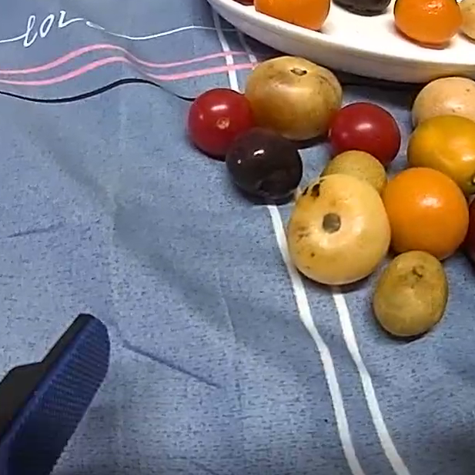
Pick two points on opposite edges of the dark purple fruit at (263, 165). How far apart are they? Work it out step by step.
Real size ≈ 2.7 cm
Edges: (248, 195), (280, 135)
Size in the image = √((280 − 248)² + (195 − 135)²) = 68 px
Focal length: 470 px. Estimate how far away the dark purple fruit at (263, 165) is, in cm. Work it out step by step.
Distance from the camera = focal length × real size / size in the image = 470 × 2.7 / 68 = 18.7 cm
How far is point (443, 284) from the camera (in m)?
0.15
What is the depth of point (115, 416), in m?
0.12
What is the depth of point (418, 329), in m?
0.15
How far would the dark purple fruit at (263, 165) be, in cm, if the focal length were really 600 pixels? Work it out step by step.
Distance from the camera = focal length × real size / size in the image = 600 × 2.7 / 68 = 23.8 cm
